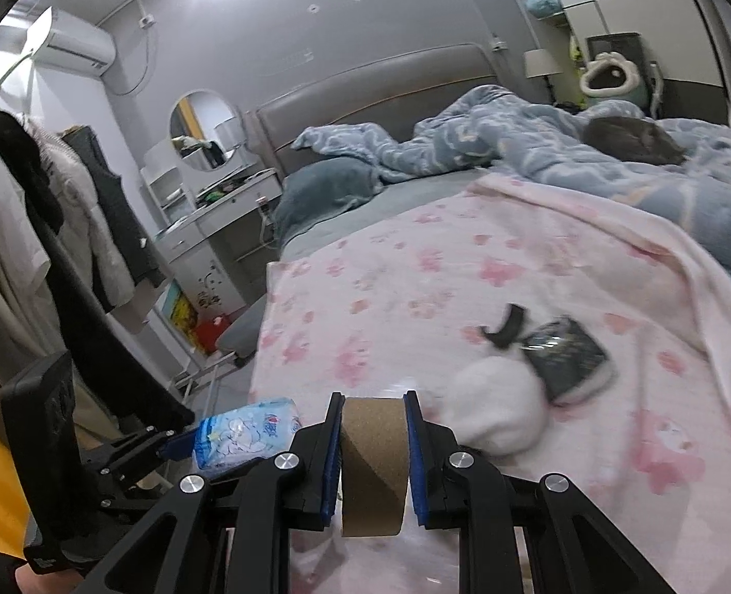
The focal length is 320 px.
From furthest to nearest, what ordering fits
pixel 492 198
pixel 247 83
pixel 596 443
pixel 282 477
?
pixel 247 83, pixel 492 198, pixel 596 443, pixel 282 477

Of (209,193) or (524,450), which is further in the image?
(209,193)

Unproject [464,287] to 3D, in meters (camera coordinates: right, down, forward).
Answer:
(0.113, -0.011, 0.352)

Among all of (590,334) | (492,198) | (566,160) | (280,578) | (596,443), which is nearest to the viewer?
(280,578)

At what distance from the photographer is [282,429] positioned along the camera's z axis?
18.0 cm

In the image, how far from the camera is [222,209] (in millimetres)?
1475

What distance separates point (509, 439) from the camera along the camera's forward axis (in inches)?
6.29

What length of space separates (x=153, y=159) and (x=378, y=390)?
2.013m

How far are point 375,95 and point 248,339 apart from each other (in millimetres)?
1442

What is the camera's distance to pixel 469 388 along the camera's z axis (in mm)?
184

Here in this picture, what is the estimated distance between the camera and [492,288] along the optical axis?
0.327 m

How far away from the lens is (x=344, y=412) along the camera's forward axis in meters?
0.104

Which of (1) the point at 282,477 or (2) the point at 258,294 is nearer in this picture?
(1) the point at 282,477

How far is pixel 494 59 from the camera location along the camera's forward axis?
4.974ft

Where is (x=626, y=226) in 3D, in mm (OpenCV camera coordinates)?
(232, -68, 207)

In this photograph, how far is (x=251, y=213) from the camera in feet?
5.448

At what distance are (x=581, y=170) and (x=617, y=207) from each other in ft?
0.430

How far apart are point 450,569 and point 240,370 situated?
1330mm

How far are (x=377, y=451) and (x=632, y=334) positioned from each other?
0.220 meters

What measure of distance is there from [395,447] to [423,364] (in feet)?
0.626

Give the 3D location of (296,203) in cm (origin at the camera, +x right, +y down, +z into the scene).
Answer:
(-23.8, -32.3, 104.1)

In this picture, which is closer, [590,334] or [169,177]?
[590,334]

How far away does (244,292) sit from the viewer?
173.9cm
